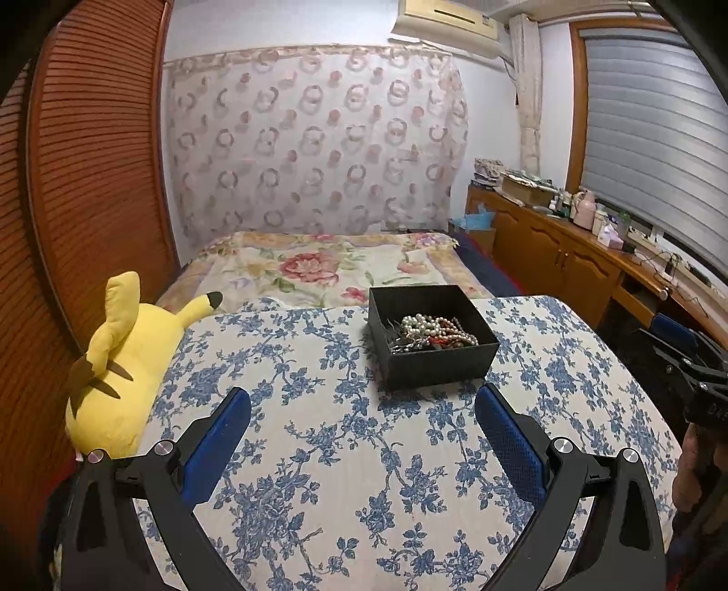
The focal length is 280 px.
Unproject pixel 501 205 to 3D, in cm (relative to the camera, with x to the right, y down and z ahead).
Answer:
(99.7, -75.5, 175.8)

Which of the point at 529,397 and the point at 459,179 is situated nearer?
the point at 529,397

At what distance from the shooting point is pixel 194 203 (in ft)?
5.841

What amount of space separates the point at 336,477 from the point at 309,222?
2084mm

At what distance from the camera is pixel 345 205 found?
6.772 feet

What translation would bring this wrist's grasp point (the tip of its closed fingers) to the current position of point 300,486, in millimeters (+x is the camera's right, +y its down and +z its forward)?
(-54, 118, 72)

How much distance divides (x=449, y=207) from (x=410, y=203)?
34.6 cm

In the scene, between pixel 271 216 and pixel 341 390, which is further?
pixel 271 216

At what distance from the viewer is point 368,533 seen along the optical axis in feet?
0.556

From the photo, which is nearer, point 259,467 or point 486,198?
point 259,467

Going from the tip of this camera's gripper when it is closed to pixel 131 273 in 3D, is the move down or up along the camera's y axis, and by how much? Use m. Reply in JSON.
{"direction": "up", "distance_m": 0.112}

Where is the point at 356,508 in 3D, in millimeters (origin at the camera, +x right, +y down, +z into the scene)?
(-6, 164, 189)

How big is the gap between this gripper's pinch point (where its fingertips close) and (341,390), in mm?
175

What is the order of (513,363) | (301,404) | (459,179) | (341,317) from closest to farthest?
1. (301,404)
2. (513,363)
3. (341,317)
4. (459,179)

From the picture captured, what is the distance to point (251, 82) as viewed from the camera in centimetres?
137.9

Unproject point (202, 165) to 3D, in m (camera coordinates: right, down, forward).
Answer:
(-1.208, -1.079, 1.636)

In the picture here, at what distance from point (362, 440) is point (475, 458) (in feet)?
0.364

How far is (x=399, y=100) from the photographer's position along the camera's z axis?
5.414 feet

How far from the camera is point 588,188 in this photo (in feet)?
4.460

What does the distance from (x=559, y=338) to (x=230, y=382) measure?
48.3cm

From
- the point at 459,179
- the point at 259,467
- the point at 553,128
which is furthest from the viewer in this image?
the point at 459,179

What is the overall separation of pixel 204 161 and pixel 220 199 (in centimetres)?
34.4

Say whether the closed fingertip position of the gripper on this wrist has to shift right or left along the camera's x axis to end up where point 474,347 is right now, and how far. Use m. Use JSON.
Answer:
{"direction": "right", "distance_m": 0.116}

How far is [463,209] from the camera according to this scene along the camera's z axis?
2268 mm

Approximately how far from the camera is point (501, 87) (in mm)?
1612

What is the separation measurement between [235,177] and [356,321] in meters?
1.934

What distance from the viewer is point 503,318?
0.417 meters
